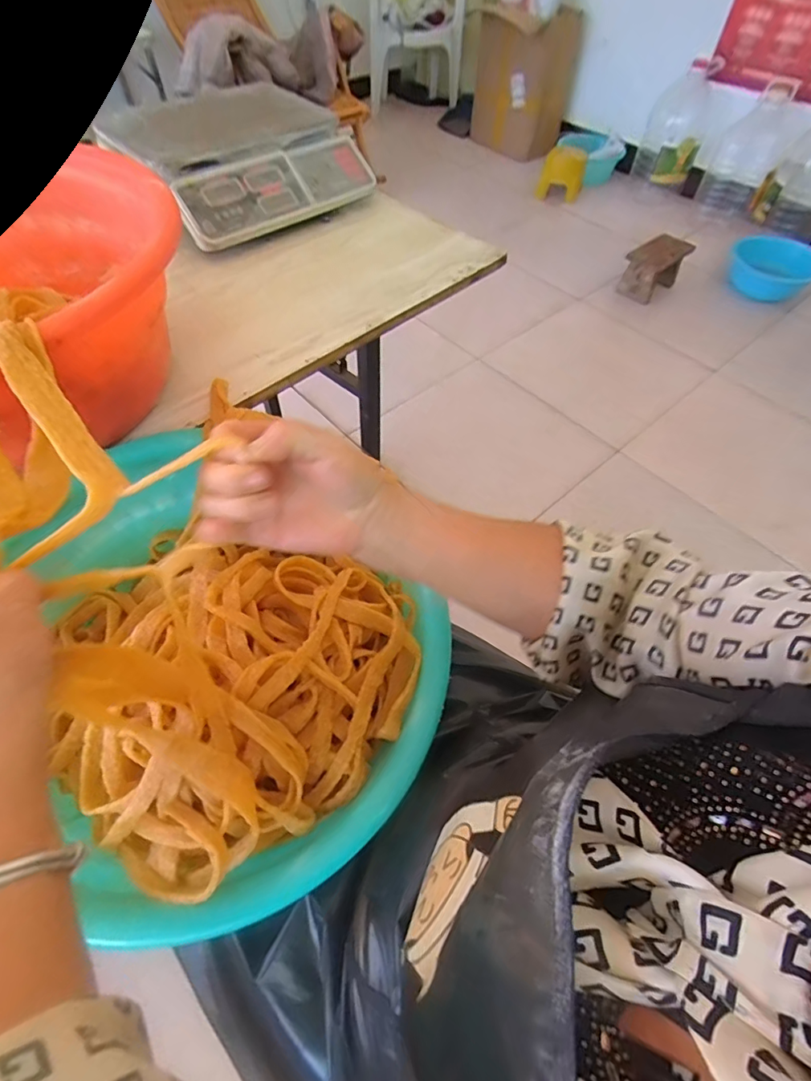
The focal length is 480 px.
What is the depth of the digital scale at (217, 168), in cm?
77.4
